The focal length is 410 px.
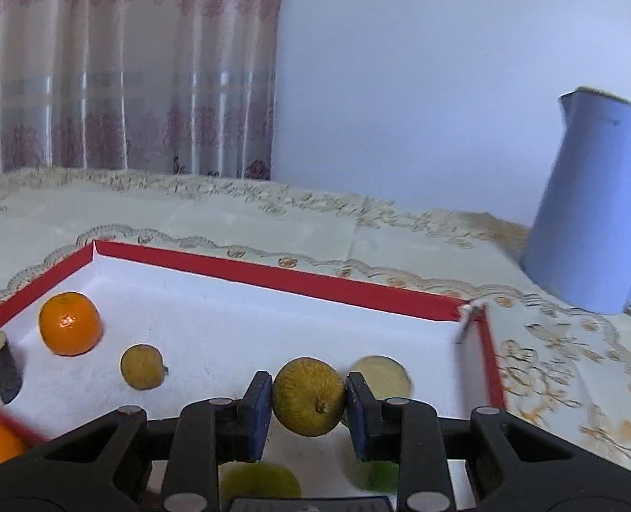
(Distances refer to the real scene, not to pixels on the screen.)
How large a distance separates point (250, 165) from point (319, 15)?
1.793ft

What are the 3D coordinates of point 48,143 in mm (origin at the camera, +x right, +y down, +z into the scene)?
(-606, -268, 782)

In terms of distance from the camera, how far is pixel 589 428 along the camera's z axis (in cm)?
21.5

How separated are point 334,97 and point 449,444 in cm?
118.2

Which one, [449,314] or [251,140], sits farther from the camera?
[251,140]

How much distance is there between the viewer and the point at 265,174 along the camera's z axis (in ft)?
4.545

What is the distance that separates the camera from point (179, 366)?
24.1 centimetres

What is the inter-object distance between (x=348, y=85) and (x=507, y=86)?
1.469 feet

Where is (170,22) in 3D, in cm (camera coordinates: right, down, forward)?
(-37.2, -61.5, 90.7)

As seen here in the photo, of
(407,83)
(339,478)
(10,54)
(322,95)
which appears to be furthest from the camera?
(322,95)

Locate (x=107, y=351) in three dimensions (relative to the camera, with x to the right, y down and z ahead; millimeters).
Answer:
(-137, 61, 243)

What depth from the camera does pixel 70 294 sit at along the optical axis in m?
0.236

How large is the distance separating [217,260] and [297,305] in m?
0.069

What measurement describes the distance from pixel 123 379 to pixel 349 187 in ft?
3.451

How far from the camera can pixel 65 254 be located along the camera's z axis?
36.5 cm

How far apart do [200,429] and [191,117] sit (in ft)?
3.876

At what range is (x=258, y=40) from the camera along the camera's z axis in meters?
1.177

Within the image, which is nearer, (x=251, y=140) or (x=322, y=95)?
(x=322, y=95)

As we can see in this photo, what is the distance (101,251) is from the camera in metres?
0.319

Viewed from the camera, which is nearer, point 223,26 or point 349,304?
point 349,304

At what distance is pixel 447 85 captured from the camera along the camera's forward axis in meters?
0.966

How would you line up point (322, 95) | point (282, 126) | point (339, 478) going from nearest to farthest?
point (339, 478) → point (322, 95) → point (282, 126)

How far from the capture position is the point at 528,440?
7.3cm
